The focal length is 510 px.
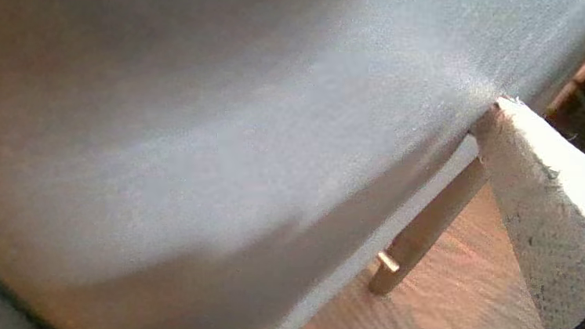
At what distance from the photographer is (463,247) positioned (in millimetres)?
898

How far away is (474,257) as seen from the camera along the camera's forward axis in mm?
892

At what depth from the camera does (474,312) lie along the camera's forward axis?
0.83 meters

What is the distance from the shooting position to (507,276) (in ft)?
2.91

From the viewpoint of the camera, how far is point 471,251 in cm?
89.7
